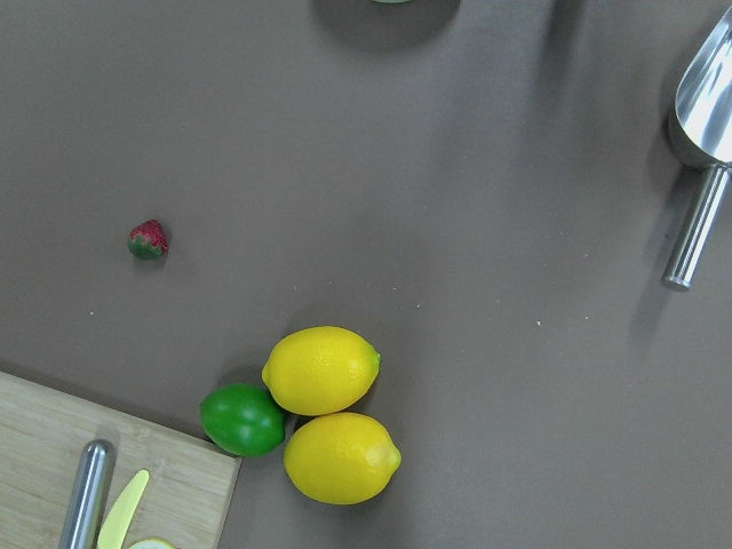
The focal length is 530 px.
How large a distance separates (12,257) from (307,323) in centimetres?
29.2

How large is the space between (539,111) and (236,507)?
1.371 feet

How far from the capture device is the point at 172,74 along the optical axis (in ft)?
1.606

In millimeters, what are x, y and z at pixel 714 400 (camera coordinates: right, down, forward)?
(265, 98, 403)

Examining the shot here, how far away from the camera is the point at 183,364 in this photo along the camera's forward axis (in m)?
0.463

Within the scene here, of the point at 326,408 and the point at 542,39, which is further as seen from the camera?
the point at 542,39

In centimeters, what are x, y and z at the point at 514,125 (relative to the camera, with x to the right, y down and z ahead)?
(12.3, -12.3, 44.2)

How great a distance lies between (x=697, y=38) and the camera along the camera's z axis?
16.85 inches

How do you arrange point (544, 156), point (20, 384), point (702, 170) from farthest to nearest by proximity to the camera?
point (20, 384)
point (544, 156)
point (702, 170)

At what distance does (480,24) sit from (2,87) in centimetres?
45.8

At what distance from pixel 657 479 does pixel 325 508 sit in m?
0.261

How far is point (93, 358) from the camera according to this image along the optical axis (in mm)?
475

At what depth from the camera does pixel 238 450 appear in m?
0.407

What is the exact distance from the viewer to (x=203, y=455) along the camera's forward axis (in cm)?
43.6

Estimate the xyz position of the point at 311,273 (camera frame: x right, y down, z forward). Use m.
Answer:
(-0.048, 0.001, 0.455)

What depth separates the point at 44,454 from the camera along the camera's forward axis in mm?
456

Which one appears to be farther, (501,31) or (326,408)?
(501,31)

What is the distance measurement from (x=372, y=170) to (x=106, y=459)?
0.327 m

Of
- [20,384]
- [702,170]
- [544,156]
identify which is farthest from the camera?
[20,384]

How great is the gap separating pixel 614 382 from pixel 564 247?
11.3 cm

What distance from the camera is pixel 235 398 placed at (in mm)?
411

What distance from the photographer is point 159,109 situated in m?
0.488
